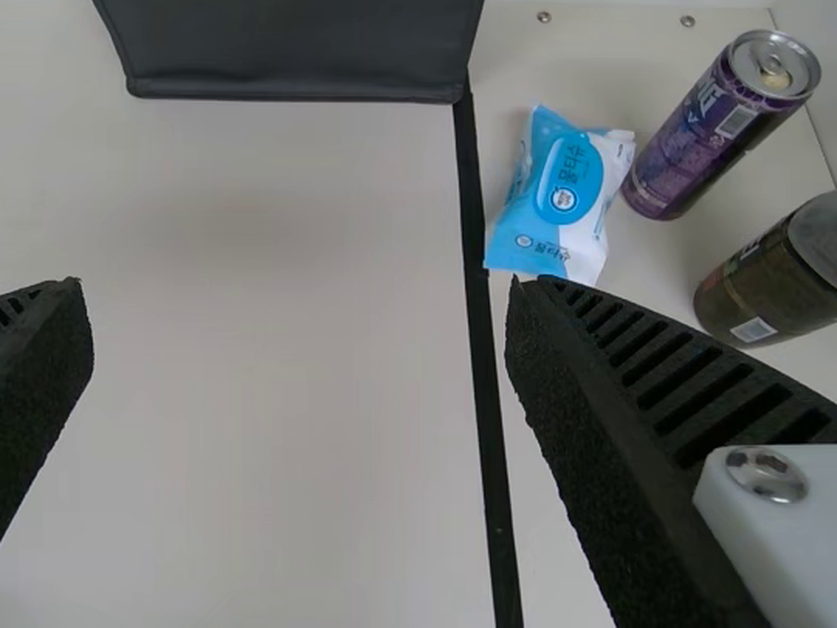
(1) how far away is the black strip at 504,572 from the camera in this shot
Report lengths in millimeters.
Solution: roughly 389 millimeters
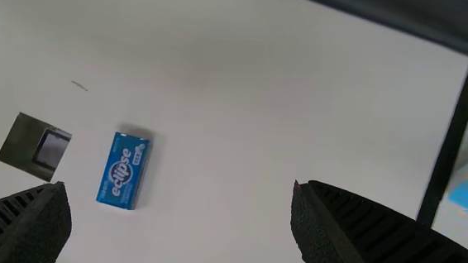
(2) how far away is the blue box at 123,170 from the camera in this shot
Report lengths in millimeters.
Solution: roughly 342 millimeters
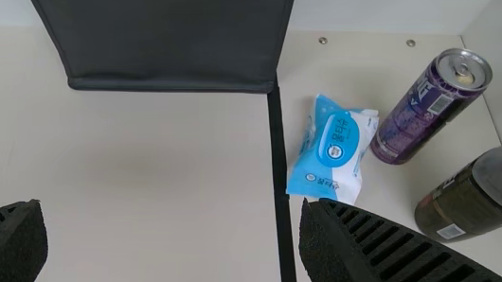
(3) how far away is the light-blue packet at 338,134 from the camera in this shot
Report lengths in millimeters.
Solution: roughly 449 millimeters
